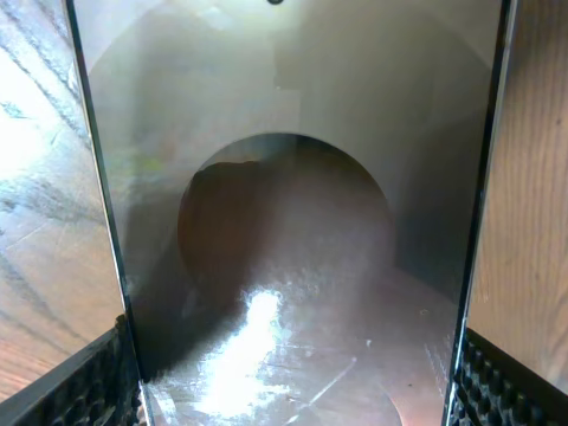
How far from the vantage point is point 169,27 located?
0.226 feet

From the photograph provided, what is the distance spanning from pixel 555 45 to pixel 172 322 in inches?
6.12

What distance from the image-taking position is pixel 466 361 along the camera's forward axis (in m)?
0.083

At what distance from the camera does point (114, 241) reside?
0.277 ft

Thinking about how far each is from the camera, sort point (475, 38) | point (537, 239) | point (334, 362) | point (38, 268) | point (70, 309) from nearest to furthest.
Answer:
point (475, 38) < point (334, 362) < point (38, 268) < point (70, 309) < point (537, 239)

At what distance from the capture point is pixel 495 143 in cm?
15.8

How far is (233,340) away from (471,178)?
0.062 m

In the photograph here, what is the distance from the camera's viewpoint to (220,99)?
0.073 meters

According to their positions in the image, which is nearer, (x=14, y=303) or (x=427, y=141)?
(x=427, y=141)

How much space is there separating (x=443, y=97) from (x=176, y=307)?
0.232ft

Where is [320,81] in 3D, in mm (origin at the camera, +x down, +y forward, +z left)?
(-24, 70, -7)

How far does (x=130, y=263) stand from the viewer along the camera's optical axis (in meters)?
0.086

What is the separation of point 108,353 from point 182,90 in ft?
0.179

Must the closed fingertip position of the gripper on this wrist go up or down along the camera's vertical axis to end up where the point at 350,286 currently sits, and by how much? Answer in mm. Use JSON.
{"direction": "up", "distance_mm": 18}

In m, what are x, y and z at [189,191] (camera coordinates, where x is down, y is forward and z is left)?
(-0.004, 0.079, 0.019)

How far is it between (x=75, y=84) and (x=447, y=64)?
0.332 ft

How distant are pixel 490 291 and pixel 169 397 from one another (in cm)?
21.9

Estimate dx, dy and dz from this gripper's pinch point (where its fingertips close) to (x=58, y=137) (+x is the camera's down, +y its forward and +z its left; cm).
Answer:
(-5.7, 2.8, 7.4)

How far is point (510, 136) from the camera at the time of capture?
15.6cm

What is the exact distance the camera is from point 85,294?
0.571 ft

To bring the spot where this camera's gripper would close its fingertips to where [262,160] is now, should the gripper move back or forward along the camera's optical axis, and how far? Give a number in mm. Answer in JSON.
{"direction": "back", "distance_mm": 20}

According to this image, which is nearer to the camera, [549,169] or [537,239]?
[549,169]

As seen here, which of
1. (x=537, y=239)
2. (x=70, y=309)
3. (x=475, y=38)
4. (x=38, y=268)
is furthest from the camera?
(x=537, y=239)

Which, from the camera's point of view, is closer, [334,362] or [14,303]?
[334,362]

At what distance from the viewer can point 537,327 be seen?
0.983 feet

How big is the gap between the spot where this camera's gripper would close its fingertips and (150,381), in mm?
37

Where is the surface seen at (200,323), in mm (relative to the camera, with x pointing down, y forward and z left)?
(25, 89, 19)
